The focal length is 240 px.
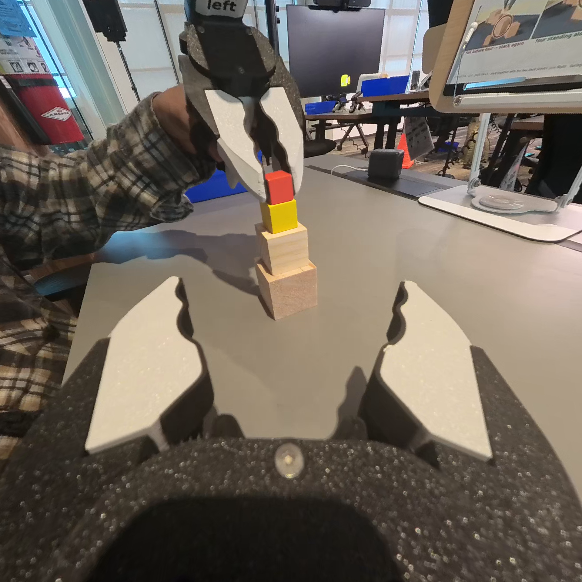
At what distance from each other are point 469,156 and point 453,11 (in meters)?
3.89

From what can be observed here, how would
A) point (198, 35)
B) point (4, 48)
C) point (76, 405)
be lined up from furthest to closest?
point (4, 48), point (198, 35), point (76, 405)

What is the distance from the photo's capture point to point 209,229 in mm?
457

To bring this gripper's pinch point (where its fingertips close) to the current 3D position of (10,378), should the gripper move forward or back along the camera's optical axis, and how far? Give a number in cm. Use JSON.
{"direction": "forward", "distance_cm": 9.0}

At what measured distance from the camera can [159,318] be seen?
0.297ft

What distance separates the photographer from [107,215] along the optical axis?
31.3cm

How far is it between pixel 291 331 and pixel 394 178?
0.55 meters

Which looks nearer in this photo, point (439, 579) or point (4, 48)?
point (439, 579)

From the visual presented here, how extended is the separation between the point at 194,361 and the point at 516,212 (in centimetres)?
52.7

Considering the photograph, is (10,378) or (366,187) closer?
(10,378)

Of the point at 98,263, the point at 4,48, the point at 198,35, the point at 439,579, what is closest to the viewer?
the point at 439,579

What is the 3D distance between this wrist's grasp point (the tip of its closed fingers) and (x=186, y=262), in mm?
277

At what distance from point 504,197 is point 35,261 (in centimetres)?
75.9

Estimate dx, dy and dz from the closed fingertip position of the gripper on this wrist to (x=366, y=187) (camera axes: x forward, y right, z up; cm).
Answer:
(43.7, 18.0, 23.7)

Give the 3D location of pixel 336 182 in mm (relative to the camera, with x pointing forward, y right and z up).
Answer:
(627, 116, 277)

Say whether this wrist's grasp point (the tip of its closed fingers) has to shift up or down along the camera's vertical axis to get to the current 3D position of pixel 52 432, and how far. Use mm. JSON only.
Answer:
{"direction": "down", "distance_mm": 42}

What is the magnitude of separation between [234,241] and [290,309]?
20.8cm

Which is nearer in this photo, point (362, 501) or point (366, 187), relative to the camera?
point (362, 501)

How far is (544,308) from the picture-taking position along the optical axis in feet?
0.79

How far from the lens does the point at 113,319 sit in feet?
0.92

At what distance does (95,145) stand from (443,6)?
2.25m

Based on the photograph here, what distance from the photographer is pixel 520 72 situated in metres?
0.32

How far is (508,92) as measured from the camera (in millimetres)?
339

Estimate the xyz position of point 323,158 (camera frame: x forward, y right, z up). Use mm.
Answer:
(875, 117, 475)

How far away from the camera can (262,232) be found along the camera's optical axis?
22.2 centimetres

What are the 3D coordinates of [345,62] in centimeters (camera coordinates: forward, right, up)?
(380.1, 84.7, 355.1)

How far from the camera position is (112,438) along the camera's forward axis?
5.6 centimetres
